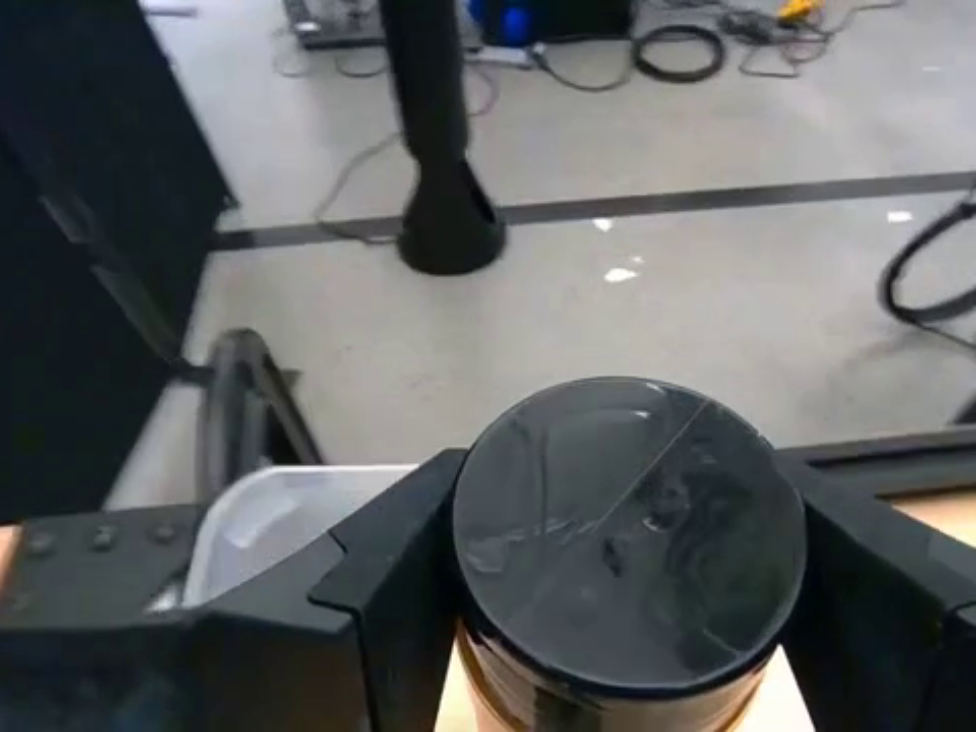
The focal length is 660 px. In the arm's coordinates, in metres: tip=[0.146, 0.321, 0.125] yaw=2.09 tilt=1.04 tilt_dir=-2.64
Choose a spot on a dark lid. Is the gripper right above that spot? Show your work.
Dark lid: pixel (629, 509)
Going straight down, the gripper lands at: (598, 487)
Gap right in the image: about 0.000 m
Gap up in the image: about -0.017 m
Image right, in the arm's axes = (cos(yaw), sin(yaw)) = (cos(2.09), sin(2.09)) = (-0.496, 0.868)
Image up, in the arm's axes = (-sin(yaw), cos(yaw)) = (-0.868, -0.496)
Move = gap right * image right + gap up * image up = 0.000 * (-0.496, 0.868) + (-0.017) * (-0.868, -0.496) = (0.015, 0.008) m
Goal = tip + move = (0.146, 0.321) + (0.015, 0.008) = (0.161, 0.329) m
Length of the move = sqrt(0.015^2 + 0.008^2) = 0.017 m
Lined up (within 0.02 m)? 0.017 < 0.02, so yes
